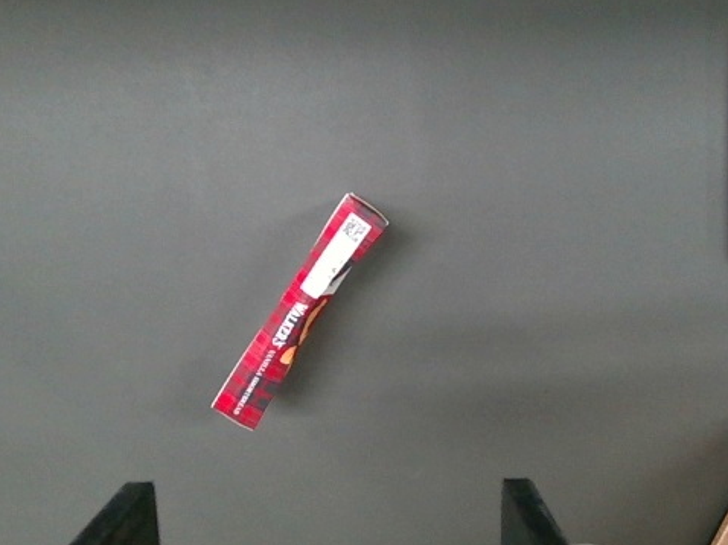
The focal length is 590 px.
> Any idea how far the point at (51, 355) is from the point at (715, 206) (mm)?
Approximately 649 mm
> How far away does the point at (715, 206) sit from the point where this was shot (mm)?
Approximately 552 mm
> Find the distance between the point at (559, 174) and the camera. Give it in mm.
Approximately 546 mm
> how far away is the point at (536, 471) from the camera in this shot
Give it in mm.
Approximately 612 mm
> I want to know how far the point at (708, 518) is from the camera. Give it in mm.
Approximately 594 mm
